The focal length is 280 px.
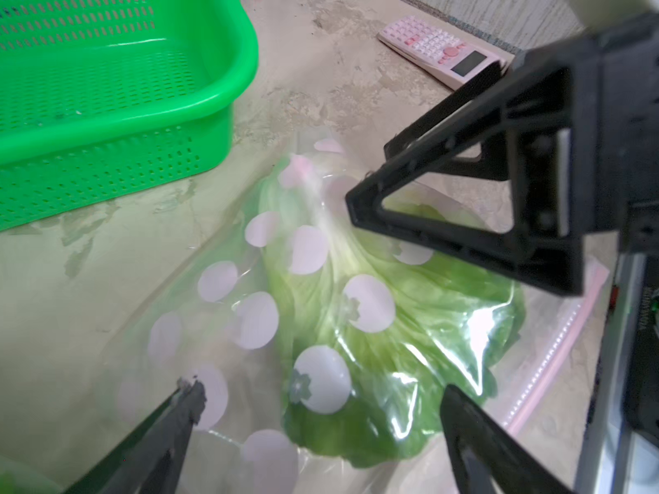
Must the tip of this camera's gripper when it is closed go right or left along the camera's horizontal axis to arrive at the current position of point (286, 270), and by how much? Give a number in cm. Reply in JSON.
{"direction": "left", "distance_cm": 1.9}

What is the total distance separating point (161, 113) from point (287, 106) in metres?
0.167

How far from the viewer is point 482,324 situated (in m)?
0.136

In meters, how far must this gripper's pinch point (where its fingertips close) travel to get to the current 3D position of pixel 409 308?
0.058

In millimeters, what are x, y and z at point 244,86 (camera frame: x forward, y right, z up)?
(177, -56, 99)

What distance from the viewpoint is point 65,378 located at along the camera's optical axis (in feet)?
0.581

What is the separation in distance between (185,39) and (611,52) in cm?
39.8

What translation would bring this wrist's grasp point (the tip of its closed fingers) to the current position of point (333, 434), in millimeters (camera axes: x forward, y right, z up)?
(24, 5, -27)

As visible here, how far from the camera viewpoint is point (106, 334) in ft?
0.623

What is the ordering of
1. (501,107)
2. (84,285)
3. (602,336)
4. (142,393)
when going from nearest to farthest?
1. (501,107)
2. (142,393)
3. (84,285)
4. (602,336)

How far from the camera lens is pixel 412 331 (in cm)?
12.8

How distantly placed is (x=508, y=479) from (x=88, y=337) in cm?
24.1

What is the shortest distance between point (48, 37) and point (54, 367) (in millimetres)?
323

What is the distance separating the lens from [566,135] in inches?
3.17

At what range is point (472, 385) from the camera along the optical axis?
130 mm

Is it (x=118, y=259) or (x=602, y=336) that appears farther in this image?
(x=602, y=336)

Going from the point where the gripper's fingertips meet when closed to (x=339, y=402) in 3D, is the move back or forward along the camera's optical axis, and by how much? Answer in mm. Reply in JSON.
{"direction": "forward", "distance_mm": 24}

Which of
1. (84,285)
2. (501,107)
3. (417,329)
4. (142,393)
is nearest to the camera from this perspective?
(501,107)

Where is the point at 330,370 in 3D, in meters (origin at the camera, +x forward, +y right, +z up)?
(0.122, 0.000, -0.050)

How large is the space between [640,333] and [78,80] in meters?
0.564

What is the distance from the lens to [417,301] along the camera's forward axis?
134 millimetres

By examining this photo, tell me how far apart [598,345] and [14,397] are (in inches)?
16.40

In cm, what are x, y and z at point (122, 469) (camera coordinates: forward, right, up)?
(6.2, -4.7, -4.7)

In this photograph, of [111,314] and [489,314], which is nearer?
[489,314]

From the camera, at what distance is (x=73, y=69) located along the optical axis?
0.932 ft

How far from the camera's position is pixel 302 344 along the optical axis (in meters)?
0.127
